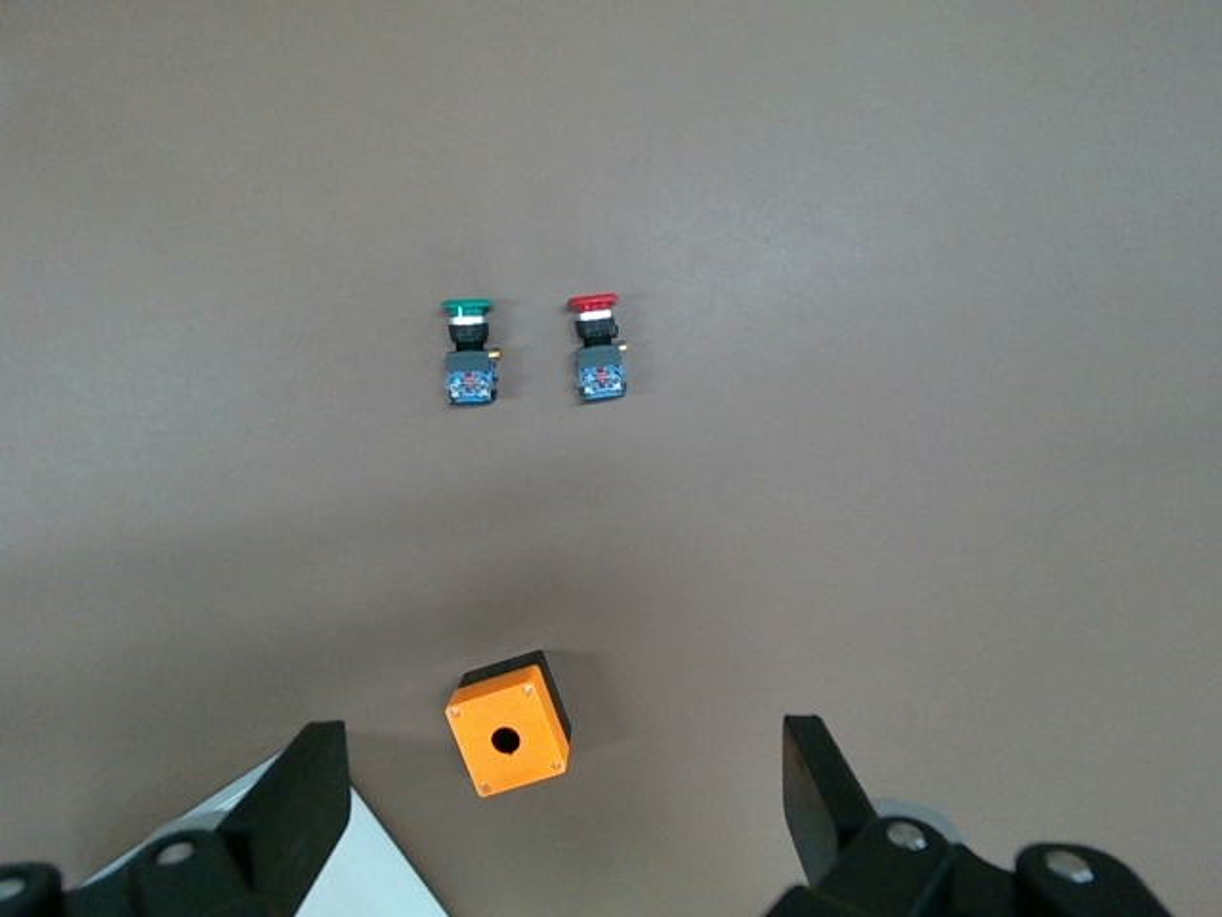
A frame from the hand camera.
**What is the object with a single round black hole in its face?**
It is an orange and black box, like an enclosure for a push button.

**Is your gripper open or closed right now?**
Open

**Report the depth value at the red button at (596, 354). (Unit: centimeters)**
55.0

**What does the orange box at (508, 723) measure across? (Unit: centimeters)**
8.4

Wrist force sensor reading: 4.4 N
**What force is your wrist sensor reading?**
4.4 N

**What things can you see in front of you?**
Two push buttons, a box, a white flat object and gripper fingers

